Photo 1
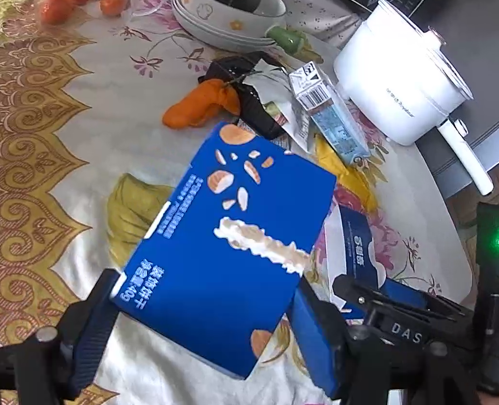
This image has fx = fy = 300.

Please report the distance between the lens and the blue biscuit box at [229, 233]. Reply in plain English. The z-distance from the camera to the blue biscuit box at [229, 233] is 4 inches.
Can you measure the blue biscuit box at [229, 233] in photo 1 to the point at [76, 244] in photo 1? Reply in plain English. The point at [76, 244] in photo 1 lies at a distance from the blue biscuit box at [229, 233] in photo 1 of about 5 inches.
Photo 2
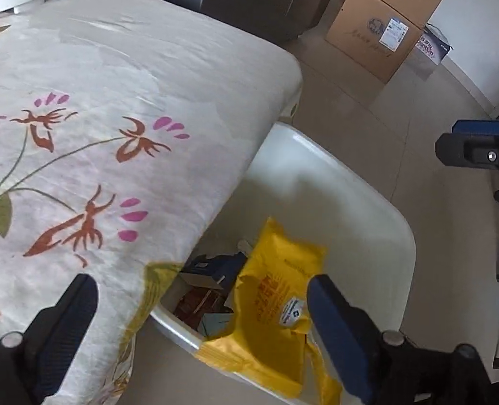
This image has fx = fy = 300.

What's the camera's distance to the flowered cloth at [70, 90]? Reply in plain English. The flowered cloth at [70, 90] is at a depth of 7 inches.
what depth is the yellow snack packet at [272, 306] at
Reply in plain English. The range from the camera to the yellow snack packet at [272, 306] is 7 inches.
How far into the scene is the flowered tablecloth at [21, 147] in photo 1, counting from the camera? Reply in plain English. Looking through the camera, the flowered tablecloth at [21, 147] in photo 1 is about 7 inches away.
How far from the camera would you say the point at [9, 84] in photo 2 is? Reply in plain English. Along the camera's viewing axis, the point at [9, 84] in photo 2 is 6 inches out.
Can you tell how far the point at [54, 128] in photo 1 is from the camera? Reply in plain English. In camera coordinates, the point at [54, 128] in photo 1 has a depth of 8 inches.
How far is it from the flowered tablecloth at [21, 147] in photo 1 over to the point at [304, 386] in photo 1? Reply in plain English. Taking depth into account, the flowered tablecloth at [21, 147] in photo 1 and the point at [304, 386] in photo 1 are 12 inches apart.
